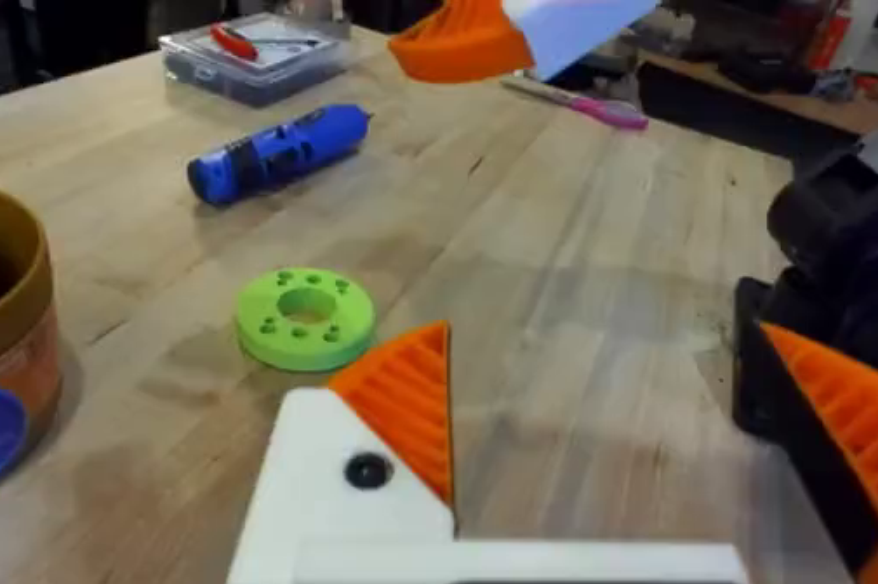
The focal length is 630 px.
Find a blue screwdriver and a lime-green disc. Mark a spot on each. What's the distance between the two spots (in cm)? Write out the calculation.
Blue screwdriver: at (266, 159), depth ≈ 53.2 cm
Lime-green disc: at (305, 306), depth ≈ 42.6 cm
Gap across the image ≈ 13.8 cm
Depth gap = 53.2 - 42.6 = 10.6 cm
Distance = sqrt(gap across the image^2 + depth gap^2) = sqrt(13.8^2 + 10.6^2) = 17.4 cm
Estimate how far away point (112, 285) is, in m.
0.418
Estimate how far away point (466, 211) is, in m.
0.590
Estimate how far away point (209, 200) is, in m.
0.505
